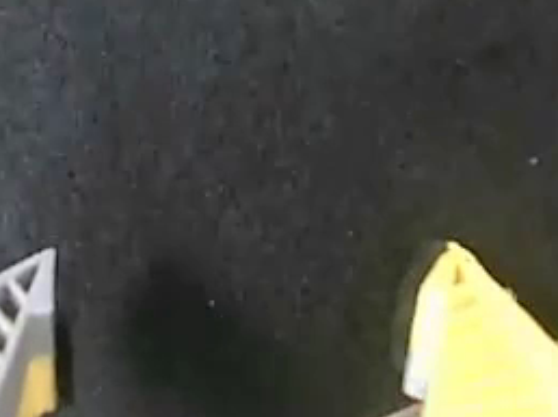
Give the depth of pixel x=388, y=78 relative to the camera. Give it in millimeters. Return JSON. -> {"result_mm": 135}
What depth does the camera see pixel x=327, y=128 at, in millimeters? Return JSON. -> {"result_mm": 135}
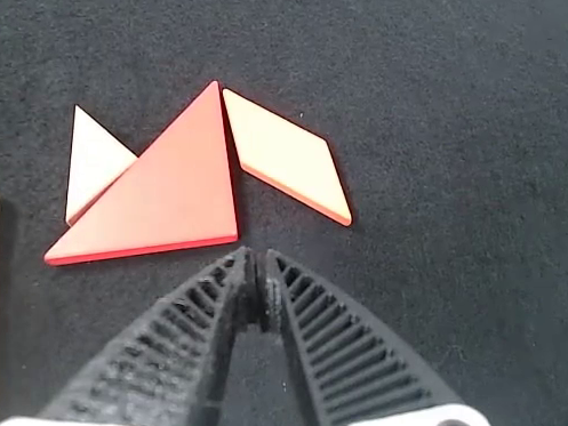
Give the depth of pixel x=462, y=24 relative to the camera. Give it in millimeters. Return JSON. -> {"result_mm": 235}
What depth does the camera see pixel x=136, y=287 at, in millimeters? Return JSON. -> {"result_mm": 193}
